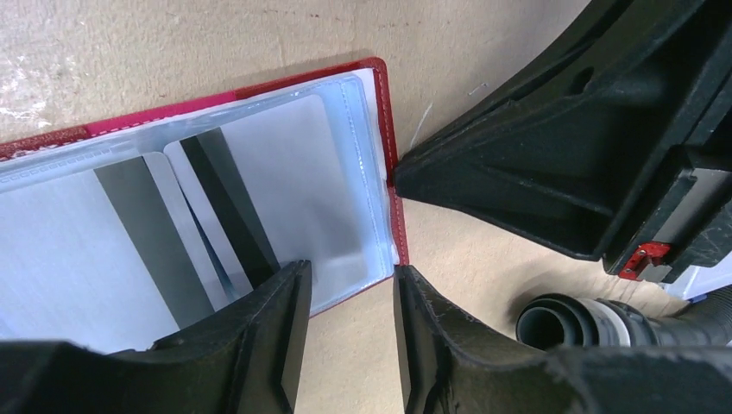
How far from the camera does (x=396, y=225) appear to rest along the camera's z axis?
18.0cm

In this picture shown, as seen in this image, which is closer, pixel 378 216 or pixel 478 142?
pixel 478 142

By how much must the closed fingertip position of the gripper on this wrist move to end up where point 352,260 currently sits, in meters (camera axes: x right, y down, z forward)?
(-0.001, -0.001, 0.024)

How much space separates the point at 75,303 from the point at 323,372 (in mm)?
117

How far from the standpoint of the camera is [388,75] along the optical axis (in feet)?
0.495

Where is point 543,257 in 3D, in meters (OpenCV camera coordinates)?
(0.119, 0.033, 0.255)

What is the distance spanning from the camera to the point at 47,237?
112 mm

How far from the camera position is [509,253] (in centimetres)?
23.5

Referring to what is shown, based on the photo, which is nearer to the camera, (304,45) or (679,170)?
(679,170)

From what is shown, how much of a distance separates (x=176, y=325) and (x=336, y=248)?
6.8 centimetres

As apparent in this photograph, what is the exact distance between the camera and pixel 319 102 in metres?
0.138

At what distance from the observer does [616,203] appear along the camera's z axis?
11.7 centimetres

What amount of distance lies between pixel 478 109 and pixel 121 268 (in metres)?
0.136

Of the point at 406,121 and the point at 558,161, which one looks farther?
the point at 406,121

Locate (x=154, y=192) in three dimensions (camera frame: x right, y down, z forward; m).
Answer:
(-0.071, -0.006, 0.120)

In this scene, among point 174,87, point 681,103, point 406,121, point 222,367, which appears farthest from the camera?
point 406,121

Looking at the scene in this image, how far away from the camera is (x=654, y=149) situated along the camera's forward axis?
3.95 inches

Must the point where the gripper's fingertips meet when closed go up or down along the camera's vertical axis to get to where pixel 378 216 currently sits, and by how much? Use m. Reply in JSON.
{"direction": "up", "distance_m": 0.021}

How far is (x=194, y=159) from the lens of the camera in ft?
0.403

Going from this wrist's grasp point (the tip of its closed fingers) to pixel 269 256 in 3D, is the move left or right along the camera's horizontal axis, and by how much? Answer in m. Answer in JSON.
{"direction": "left", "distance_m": 0.033}

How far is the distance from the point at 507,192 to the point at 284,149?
3.36 inches

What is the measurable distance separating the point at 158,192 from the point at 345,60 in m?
0.081

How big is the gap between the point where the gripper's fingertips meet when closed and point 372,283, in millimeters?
40

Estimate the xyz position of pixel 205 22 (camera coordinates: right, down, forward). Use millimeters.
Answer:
(-52, -59, 115)

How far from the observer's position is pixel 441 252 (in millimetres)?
204

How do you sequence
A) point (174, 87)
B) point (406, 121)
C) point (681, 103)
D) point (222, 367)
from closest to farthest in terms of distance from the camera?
point (222, 367), point (681, 103), point (174, 87), point (406, 121)
